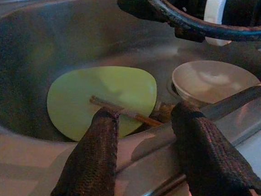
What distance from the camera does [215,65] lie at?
416 millimetres

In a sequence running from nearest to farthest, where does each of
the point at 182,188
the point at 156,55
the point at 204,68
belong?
the point at 182,188
the point at 204,68
the point at 156,55

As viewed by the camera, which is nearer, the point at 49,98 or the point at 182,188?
the point at 182,188

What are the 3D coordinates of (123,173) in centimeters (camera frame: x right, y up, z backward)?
(-0.3, -3.6, -8.6)

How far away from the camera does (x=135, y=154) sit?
9.5 centimetres

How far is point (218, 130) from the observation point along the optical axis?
0.072 meters

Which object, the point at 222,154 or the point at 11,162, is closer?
the point at 222,154

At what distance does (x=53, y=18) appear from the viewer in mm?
349

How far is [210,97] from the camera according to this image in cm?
37.1

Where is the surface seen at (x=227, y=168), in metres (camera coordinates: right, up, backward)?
(0.031, -0.023, -0.059)

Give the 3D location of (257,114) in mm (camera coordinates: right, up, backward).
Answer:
(89, -12, -126)

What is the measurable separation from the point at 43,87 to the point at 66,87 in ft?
0.142

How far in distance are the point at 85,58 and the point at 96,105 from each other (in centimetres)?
13.5

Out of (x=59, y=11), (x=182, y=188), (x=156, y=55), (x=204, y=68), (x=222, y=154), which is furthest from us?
(x=156, y=55)

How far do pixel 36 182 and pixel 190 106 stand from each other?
0.081 m

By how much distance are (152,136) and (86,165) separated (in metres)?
0.052

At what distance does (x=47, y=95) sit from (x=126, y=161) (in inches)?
12.56

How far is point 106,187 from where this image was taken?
6.1 centimetres

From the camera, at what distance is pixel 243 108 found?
0.133 metres

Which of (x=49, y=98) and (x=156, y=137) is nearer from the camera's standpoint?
(x=156, y=137)

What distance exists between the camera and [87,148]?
6.7 cm

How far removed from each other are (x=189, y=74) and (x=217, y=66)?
0.068 meters

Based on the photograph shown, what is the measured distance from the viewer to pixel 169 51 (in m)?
0.496
